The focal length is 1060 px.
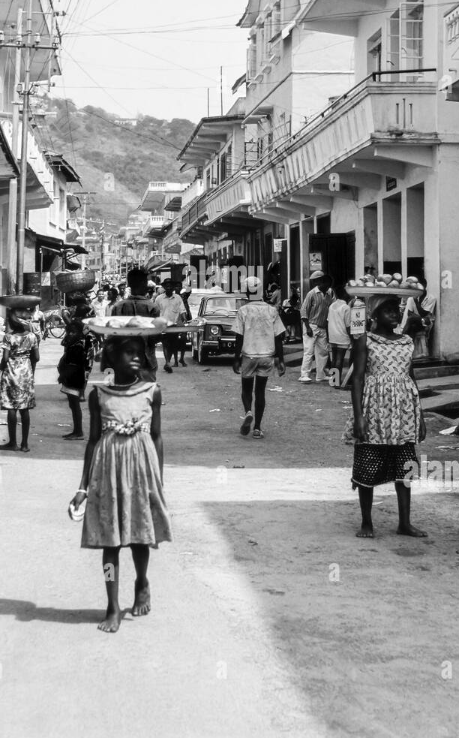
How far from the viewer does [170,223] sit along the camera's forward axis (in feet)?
247

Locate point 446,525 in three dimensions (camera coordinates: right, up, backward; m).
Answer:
(1.56, -1.12, -7.68)

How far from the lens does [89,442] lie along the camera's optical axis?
532cm

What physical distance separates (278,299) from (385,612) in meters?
22.0

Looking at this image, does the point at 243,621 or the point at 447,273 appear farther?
the point at 447,273

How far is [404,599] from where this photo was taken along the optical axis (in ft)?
18.7

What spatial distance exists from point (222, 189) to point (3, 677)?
34953 millimetres

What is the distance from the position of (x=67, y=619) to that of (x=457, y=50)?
40.6 feet

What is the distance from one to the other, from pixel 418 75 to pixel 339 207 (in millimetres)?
7255

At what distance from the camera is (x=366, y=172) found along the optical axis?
70.9 feet

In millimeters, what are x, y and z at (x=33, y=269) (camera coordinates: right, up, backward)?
(-8967, 4525, -48026)

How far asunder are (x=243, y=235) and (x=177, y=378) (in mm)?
25749

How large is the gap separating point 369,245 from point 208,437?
42.3 ft

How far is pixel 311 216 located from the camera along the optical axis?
2994cm

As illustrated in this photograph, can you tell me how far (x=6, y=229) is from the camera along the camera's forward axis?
123ft

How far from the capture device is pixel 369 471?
715 cm

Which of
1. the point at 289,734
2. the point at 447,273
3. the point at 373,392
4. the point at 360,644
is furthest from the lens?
the point at 447,273

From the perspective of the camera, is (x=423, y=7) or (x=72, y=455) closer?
(x=72, y=455)

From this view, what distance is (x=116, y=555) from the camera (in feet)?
16.9

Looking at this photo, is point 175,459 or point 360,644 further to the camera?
point 175,459

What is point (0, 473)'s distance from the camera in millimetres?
9712

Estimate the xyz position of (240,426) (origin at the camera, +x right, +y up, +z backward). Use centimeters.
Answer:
(13, -70, -1315)

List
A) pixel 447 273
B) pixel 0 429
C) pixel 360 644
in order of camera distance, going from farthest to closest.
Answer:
1. pixel 447 273
2. pixel 0 429
3. pixel 360 644
